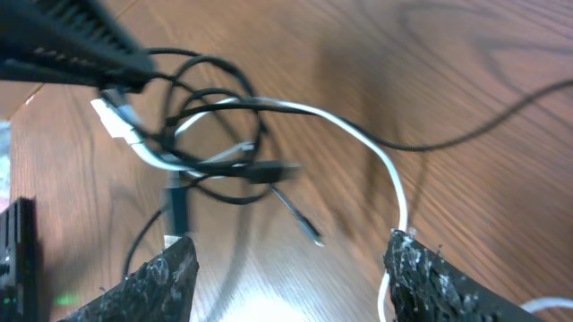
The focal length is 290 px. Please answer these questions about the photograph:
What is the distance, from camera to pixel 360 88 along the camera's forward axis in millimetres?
339

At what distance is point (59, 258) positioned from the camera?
433 mm

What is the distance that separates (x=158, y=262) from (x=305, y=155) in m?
0.262

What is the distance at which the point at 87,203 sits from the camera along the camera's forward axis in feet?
1.512

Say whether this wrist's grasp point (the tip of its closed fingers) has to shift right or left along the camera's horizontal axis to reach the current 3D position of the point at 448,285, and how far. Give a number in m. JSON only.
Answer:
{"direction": "right", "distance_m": 0.036}

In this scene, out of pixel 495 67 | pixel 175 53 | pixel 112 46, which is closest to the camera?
pixel 112 46

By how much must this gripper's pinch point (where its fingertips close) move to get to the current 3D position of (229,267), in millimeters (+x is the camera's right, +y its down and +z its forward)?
(-58, 82, 217)

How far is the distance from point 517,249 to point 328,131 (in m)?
0.198

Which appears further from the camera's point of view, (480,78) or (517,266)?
(480,78)

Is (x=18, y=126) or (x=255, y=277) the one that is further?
(x=18, y=126)

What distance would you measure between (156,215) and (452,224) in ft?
1.133

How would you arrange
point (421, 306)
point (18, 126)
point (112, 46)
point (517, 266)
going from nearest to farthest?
point (421, 306) → point (112, 46) → point (517, 266) → point (18, 126)

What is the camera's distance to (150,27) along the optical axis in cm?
62.4

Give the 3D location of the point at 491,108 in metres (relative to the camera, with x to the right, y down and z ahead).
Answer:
(0.195, -0.048, 0.271)

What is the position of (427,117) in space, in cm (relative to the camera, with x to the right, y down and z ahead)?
(14.5, -4.3, 29.2)

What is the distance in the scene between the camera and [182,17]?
1.921 ft

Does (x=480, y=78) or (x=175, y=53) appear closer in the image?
(x=480, y=78)

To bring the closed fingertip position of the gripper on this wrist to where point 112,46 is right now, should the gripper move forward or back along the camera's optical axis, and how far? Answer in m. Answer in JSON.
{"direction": "forward", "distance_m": 0.068}

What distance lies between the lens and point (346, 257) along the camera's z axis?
0.268m

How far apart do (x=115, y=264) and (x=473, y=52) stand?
1.635 feet

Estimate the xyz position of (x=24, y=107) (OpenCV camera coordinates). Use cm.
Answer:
(-65.7, -13.2, 72.9)

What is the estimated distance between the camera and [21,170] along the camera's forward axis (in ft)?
1.959

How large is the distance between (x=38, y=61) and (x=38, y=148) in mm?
606

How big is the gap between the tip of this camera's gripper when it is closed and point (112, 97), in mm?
139

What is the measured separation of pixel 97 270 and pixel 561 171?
0.522m

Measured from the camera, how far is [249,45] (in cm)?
45.8

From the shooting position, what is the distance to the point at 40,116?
26.33 inches
